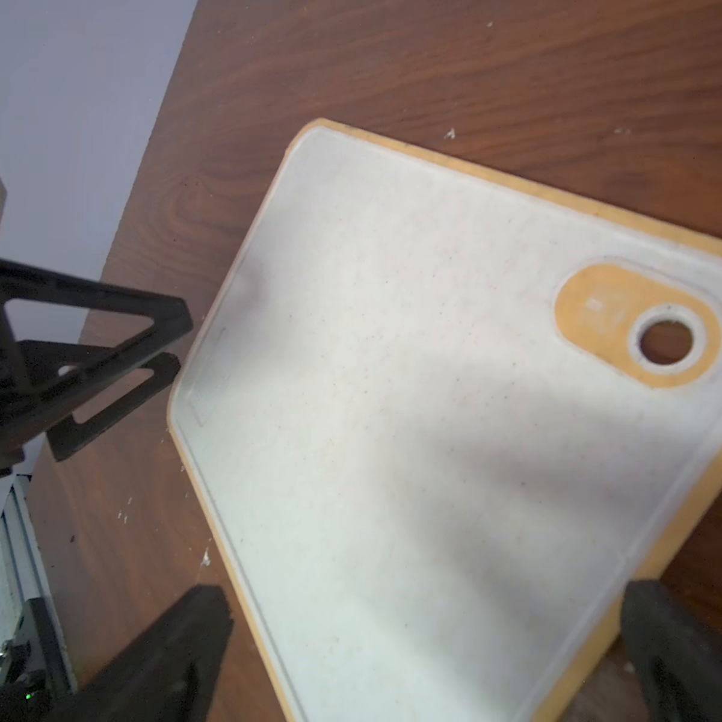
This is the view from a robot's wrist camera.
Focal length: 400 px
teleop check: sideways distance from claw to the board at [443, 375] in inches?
right 0.5 in
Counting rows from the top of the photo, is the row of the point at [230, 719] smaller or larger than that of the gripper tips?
larger
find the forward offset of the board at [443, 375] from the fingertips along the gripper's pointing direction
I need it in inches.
about 2.6 in
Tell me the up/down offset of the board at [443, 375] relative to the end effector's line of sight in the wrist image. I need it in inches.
up 0.7 in
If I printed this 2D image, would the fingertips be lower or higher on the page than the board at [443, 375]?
lower
